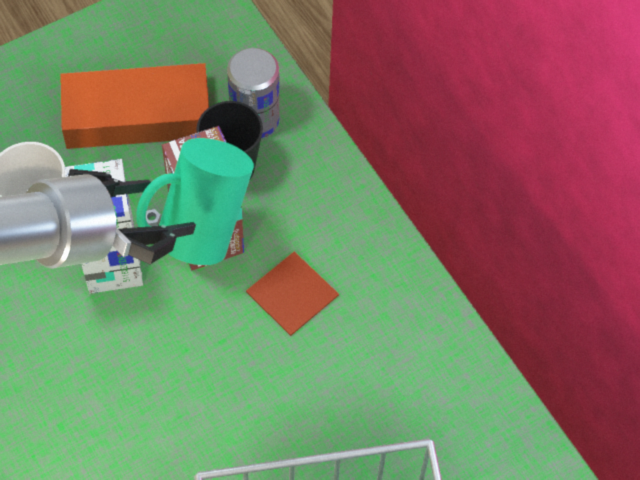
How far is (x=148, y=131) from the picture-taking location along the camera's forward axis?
6.298ft

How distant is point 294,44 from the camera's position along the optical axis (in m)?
2.90

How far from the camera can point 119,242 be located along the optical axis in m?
1.38

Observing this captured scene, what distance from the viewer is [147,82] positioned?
6.345ft

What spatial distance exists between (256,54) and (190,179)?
45.2 centimetres

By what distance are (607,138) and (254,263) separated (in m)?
0.47

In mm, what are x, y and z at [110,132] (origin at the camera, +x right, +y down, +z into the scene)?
(-273, -140, 1913)

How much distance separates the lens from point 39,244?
133.8 centimetres

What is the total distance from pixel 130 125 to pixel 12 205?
59.1 centimetres

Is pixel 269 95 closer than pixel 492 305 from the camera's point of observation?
Yes

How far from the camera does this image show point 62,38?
2023 millimetres

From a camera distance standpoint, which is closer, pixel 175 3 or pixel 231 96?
pixel 231 96

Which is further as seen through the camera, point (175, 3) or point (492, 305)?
point (492, 305)

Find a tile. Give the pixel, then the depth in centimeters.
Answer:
(292, 293), 183.6 centimeters

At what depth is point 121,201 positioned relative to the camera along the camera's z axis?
1682 mm

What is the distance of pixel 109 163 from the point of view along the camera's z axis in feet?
5.60

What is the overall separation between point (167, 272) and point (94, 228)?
49.4cm

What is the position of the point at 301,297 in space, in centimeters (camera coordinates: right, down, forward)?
(-2.3, 7.2, 183.3)

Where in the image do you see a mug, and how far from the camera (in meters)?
[202, 198], 1.456 meters
